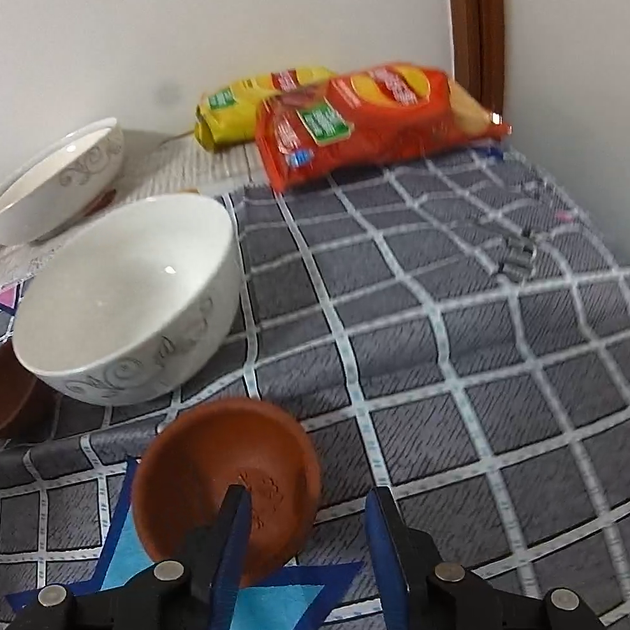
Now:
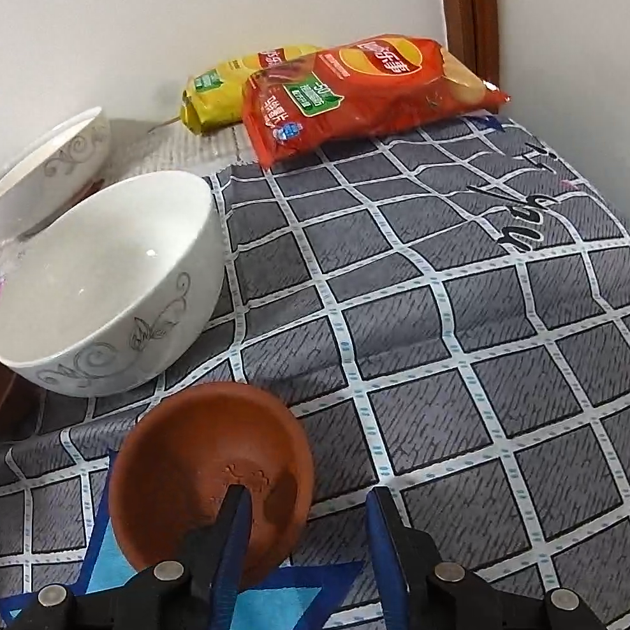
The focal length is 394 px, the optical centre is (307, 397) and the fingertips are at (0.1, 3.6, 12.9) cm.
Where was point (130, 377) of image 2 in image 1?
[150, 389]
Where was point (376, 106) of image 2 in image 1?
[385, 135]
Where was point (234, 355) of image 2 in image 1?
[248, 373]
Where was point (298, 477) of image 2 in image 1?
[306, 485]
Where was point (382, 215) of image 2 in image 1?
[386, 244]
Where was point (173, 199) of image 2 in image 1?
[193, 222]
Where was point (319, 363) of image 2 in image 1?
[326, 383]
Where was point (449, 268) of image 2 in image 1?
[446, 299]
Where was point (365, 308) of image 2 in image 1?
[369, 335]
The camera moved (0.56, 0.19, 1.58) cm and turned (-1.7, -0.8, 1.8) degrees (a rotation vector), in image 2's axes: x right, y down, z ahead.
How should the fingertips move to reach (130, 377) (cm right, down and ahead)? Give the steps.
Match in image 1: (150, 389)
Lens distortion: too large to triangulate
Depth by eye ≈ 14.4 cm
Right of the camera ≈ -7.0 cm
Down from the camera ≈ -0.8 cm
From the fingertips = (right, down, depth) − fingertips = (-7.0, -0.8, 14.4) − (0.1, 3.6, 12.9) = (-7.1, -4.4, 1.5) cm
Between the fingers? no
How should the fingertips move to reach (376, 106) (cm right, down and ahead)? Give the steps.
Match in image 1: (385, 135)
Lens distortion: too large to triangulate
Depth by eye ≈ 21.1 cm
Right of the camera ≈ 4.7 cm
Down from the camera ≈ -19.9 cm
From the fingertips = (right, down, depth) − fingertips = (4.7, -19.9, 21.1) − (0.1, 3.6, 12.9) = (4.6, -23.5, 8.2) cm
Between the fingers? no
